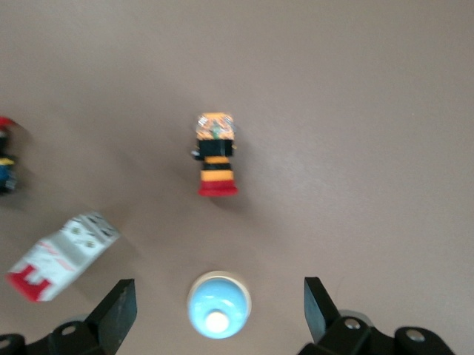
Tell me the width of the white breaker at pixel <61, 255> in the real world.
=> The width across the white breaker at pixel <61, 255> works out to 4.4 cm.
